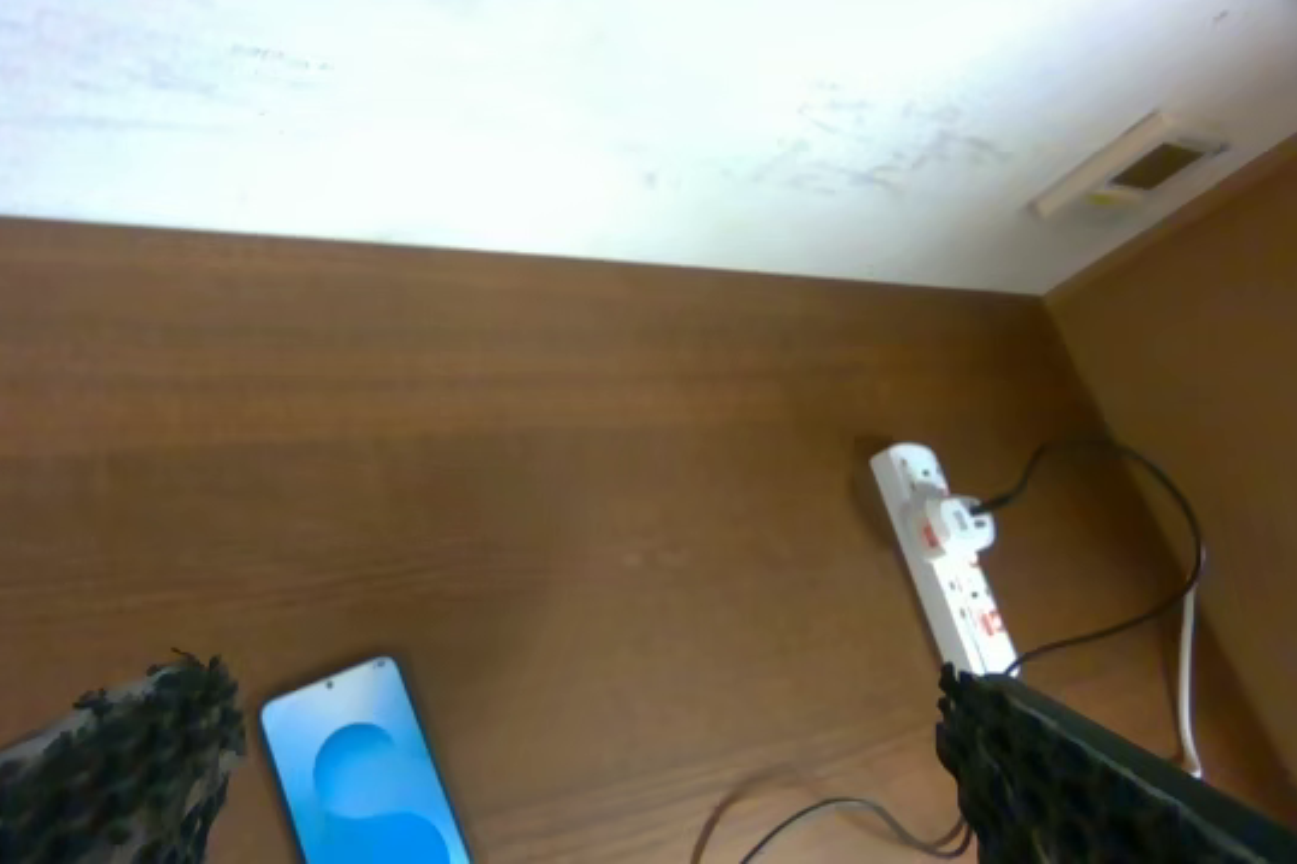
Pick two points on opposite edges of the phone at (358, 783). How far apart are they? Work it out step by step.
Real size ≈ 7.1 cm
Edge pixels: (288, 809), (428, 758)
Size in pixels = sqrt((428 - 288)^2 + (809 - 758)^2) = 149 px
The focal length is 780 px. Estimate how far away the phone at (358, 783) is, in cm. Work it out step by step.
Distance = focal length * real size / size in pixels = 780 * 7.1 / 149 = 37.2 cm
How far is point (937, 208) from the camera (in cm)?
71.1
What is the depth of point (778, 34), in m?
0.47
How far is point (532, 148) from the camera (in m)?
0.51
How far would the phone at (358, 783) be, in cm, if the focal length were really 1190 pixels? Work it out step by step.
Distance = focal length * real size / size in pixels = 1190 * 7.1 / 149 = 56.7 cm
